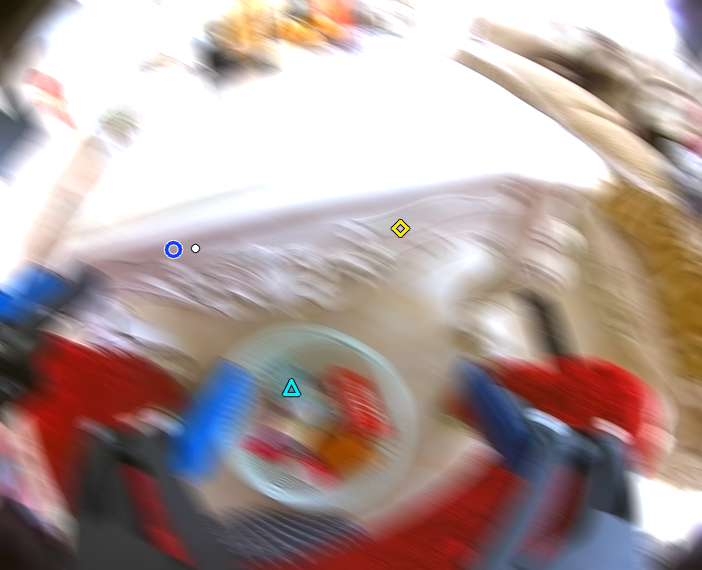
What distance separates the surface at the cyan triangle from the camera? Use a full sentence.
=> From where the picture was taken, the surface at the cyan triangle is about 360 millimeters away.
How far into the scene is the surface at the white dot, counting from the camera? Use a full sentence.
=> The surface at the white dot has a depth from the camera of 215 millimeters.
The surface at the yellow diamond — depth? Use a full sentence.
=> The depth at the surface at the yellow diamond is 258 millimeters.
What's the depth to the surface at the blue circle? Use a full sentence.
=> From the viewpoint of this photo, the surface at the blue circle is 210 millimeters away.
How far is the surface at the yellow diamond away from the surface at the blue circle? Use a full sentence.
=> The Euclidean distance from the surface at the yellow diamond to the surface at the blue circle measures 222 millimeters.
